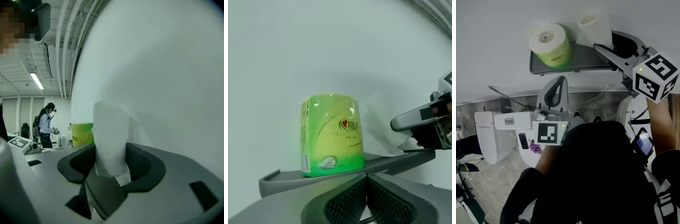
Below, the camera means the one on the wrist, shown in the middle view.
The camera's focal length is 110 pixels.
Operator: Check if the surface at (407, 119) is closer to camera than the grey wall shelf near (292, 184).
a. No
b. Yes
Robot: a. No
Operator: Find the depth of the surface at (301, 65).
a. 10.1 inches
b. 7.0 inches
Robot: a. 10.1 inches
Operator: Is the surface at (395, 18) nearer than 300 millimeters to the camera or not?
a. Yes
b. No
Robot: b. No
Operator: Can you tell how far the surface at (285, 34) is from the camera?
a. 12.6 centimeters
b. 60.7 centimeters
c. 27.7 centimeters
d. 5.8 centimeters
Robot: c. 27.7 centimeters
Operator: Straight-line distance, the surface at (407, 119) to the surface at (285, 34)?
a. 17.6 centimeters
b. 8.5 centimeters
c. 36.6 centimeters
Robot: c. 36.6 centimeters
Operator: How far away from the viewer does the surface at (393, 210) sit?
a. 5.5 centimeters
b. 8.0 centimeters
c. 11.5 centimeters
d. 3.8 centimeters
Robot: a. 5.5 centimeters
